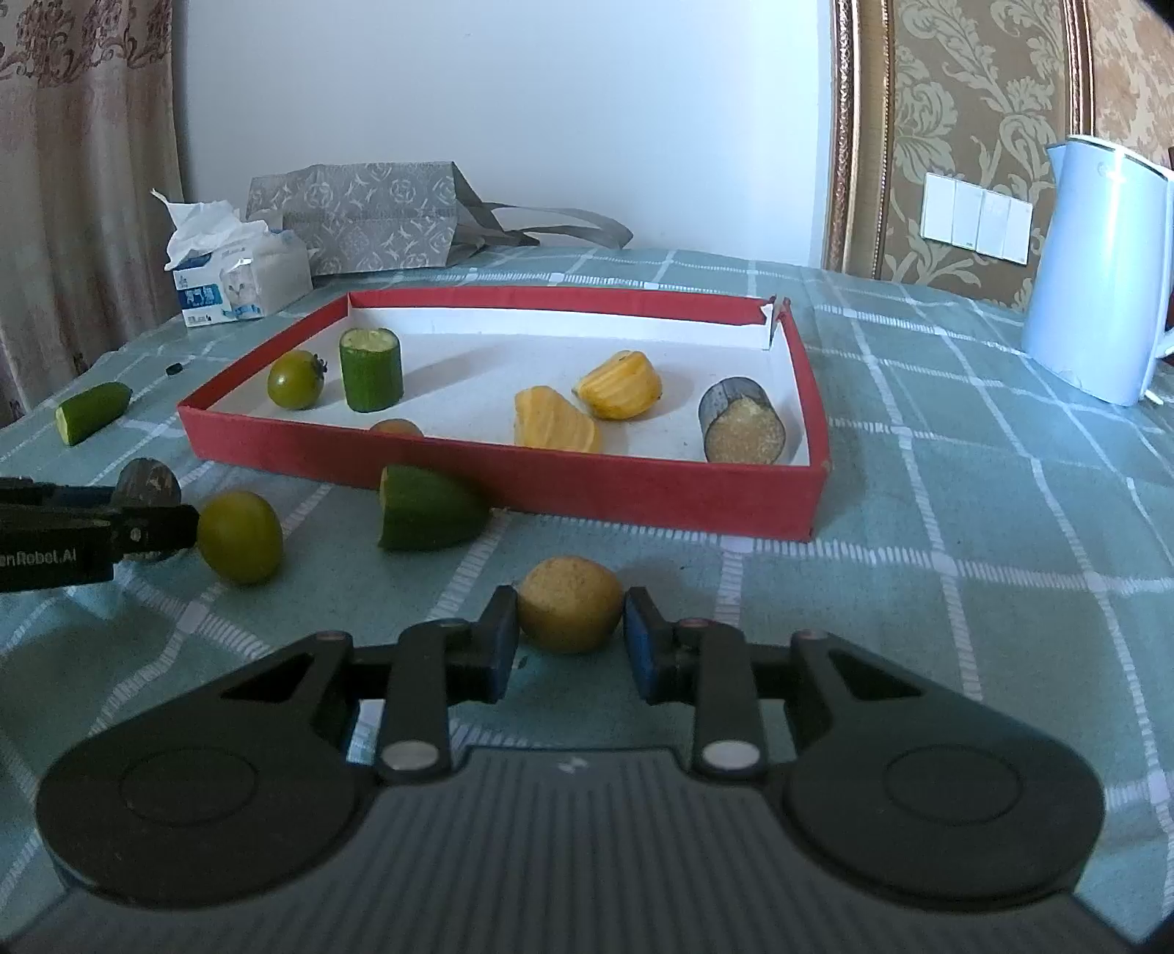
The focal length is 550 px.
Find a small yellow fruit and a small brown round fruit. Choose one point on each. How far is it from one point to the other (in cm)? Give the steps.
Small yellow fruit: at (621, 389), depth ~ 26.0 cm
Small brown round fruit: at (569, 601), depth ~ 13.5 cm
Difference in the image plane ~ 7.5 cm
Depth difference = 26.0 - 13.5 = 12.5 cm
Distance = sqrt(difference in the image plane**2 + depth difference**2) = sqrt(7.5**2 + 12.5**2) = 14.6 cm
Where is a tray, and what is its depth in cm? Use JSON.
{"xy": [475, 346], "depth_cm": 35.6}
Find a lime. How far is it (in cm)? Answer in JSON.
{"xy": [238, 531], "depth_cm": 17.3}
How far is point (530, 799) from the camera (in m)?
0.050
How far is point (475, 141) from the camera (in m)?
0.738
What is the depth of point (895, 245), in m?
0.577
